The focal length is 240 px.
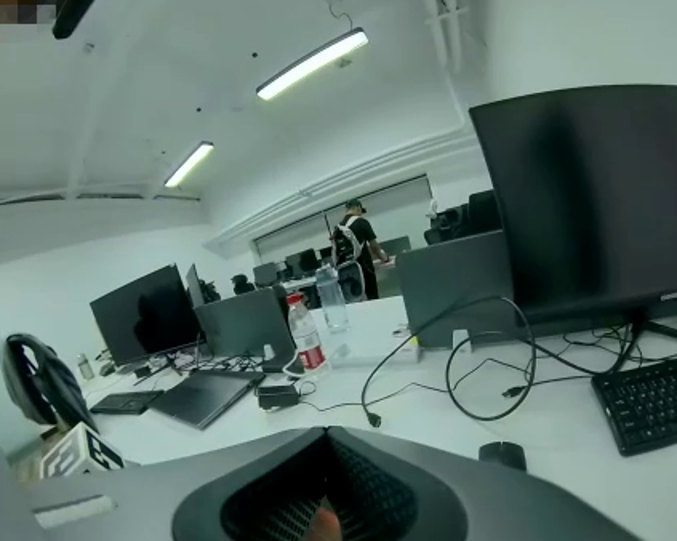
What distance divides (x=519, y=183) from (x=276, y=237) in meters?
4.853

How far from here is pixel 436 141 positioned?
2.706 meters

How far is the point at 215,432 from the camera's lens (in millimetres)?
418

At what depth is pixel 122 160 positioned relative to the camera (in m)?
2.897

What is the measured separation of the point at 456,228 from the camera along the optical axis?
239.8 cm

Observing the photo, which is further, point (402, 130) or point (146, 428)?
point (402, 130)

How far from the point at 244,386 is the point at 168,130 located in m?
3.935

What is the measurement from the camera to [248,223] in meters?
4.339

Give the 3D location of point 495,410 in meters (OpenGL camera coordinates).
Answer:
(0.253, -0.211, -0.303)

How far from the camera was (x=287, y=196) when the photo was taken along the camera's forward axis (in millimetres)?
3633

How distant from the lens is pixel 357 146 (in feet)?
10.981

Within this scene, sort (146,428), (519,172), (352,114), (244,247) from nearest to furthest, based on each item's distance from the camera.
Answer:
(519,172) → (146,428) → (352,114) → (244,247)

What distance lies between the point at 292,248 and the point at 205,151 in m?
2.407

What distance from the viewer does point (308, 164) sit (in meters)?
3.738

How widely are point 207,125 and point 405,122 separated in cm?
280.2

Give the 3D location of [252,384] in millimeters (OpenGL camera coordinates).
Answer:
(-244, -319, -600)

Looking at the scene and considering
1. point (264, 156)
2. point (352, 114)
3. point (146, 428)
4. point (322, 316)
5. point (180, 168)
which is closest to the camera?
point (146, 428)

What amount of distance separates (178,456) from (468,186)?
3691 millimetres

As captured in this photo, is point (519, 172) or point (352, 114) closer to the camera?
point (519, 172)

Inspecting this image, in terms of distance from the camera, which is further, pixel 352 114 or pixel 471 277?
pixel 352 114

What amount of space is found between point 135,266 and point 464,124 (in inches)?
206.42

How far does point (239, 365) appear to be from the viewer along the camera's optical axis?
2.539ft

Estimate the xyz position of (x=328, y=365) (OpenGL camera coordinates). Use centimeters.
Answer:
(-2.4, -25.3, -60.5)
